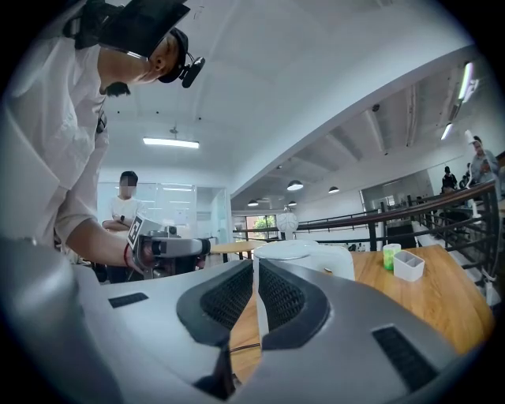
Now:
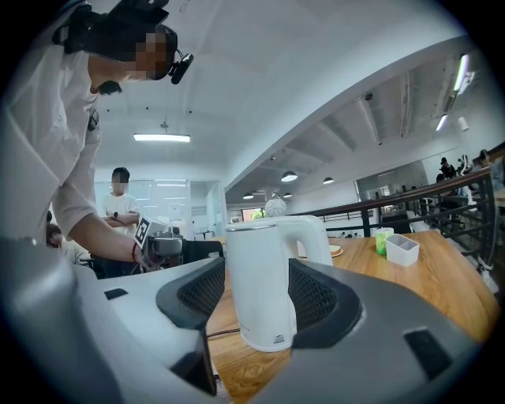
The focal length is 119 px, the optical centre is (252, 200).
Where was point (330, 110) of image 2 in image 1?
[339, 123]
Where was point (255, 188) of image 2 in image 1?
[260, 196]
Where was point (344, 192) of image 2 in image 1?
[349, 202]
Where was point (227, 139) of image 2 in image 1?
[235, 146]
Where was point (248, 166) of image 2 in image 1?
[255, 175]
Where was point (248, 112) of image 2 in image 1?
[257, 121]
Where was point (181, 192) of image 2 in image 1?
[187, 197]
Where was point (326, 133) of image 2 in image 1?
[332, 143]
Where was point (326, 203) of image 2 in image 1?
[331, 212]
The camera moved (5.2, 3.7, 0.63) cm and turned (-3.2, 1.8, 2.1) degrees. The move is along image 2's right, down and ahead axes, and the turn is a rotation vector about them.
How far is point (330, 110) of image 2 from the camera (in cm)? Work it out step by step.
In image 1: (339, 123)
Lens distortion: too large to triangulate
Depth ~ 112.7 cm
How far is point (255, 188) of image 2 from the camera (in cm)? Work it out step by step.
In image 1: (260, 196)
Lens distortion: small
Without the rotation = (260, 196) rotated by (3.2, -1.8, -2.1) degrees = (256, 189)
Parallax in x = 256 - 255 = 1 px, too small to triangulate
Depth ~ 661.5 cm
